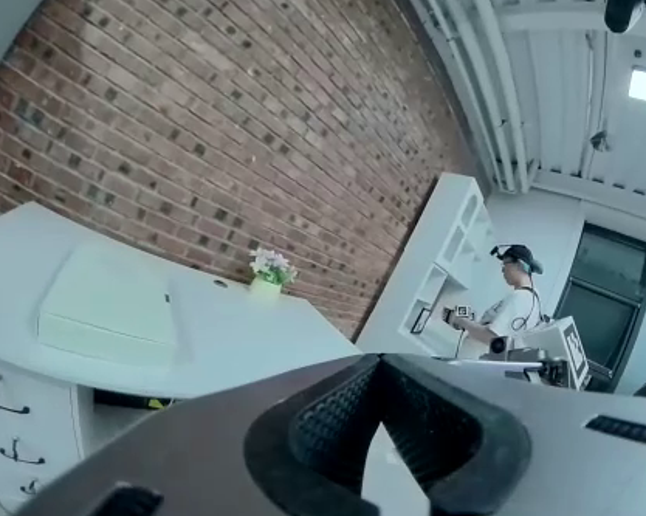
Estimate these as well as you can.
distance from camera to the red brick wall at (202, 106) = 72.6 cm
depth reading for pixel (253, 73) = 75.5 cm
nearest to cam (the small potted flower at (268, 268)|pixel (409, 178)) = The small potted flower at (268, 268)
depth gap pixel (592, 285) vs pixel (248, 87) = 67.8 cm
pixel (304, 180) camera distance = 105.5 cm
